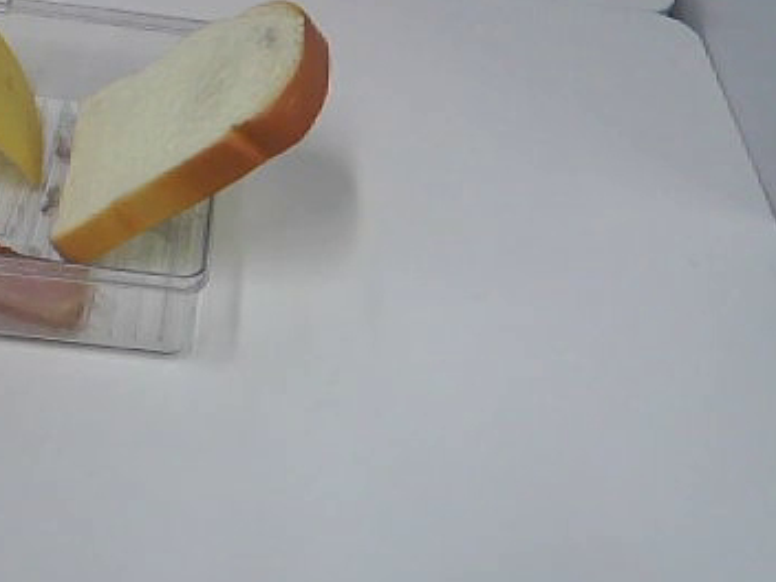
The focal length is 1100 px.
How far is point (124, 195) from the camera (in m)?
0.451
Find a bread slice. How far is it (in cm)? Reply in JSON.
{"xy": [234, 95], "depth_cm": 44.4}
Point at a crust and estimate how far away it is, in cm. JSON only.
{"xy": [263, 135], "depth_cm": 42.8}
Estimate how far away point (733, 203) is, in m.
0.552
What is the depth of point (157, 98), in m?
0.480
